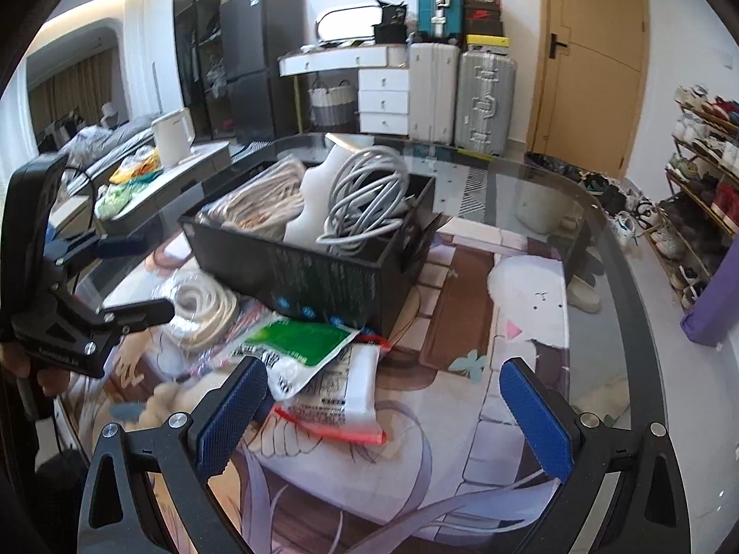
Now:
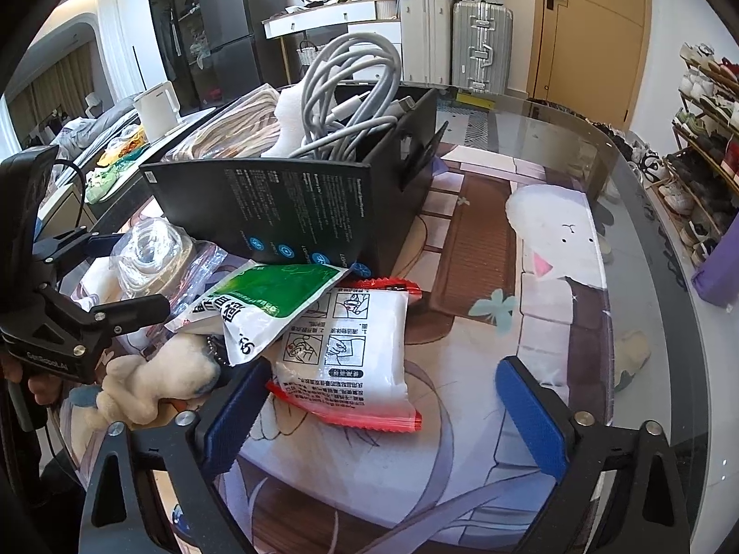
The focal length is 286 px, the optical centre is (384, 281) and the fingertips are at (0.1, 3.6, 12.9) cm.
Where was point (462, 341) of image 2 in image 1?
[443, 390]
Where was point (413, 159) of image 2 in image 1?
[413, 244]
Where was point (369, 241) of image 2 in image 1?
[375, 310]
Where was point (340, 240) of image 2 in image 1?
[354, 310]
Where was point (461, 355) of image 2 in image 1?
[441, 400]
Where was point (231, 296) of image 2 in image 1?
[268, 346]
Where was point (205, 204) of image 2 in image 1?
[242, 265]
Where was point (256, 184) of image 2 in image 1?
[292, 262]
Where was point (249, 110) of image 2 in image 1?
[276, 180]
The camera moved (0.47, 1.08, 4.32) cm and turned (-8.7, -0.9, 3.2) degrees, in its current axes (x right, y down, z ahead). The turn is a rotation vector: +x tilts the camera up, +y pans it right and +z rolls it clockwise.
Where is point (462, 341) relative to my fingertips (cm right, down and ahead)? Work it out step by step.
In image 1: (443, 390)
Lens distortion: too large to triangulate
Depth ≈ 12.9 cm
Right of the camera ≈ 3.7 cm
Down from the camera ≈ 2.8 cm
From the fingertips = (right, down, depth) - fingertips = (3.7, 2.8, 12.9) - (0.1, 3.6, 12.9) = (3.6, -0.8, 0.0) cm
Between the fingers? maybe
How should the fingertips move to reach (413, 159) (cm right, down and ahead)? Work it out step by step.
In image 1: (413, 244)
Lens distortion: too large to triangulate
Depth ≈ 14.0 cm
Right of the camera ≈ 1.5 cm
Down from the camera ≈ -6.5 cm
From the fingertips = (right, down, depth) - fingertips = (1.5, -6.5, 14.0) - (0.1, 3.6, 12.9) = (1.4, -10.1, 1.1) cm
Between the fingers? no
